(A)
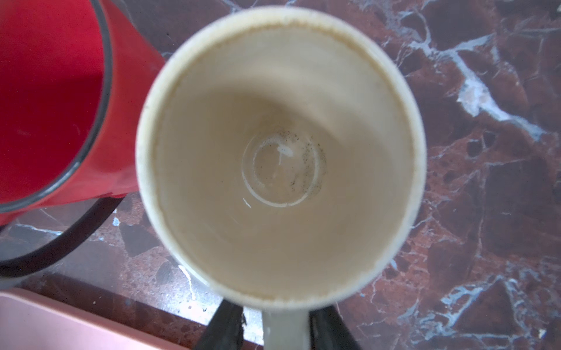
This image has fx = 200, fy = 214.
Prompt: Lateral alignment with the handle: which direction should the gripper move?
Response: left

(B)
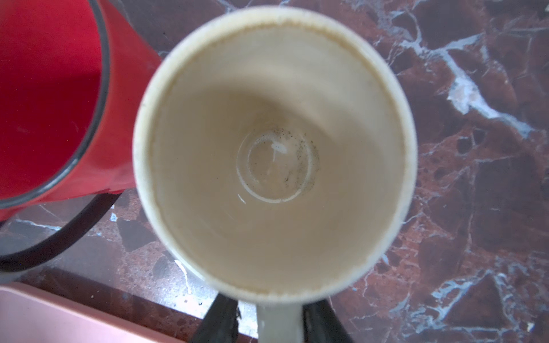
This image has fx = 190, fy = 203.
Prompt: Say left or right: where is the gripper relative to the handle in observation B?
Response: right

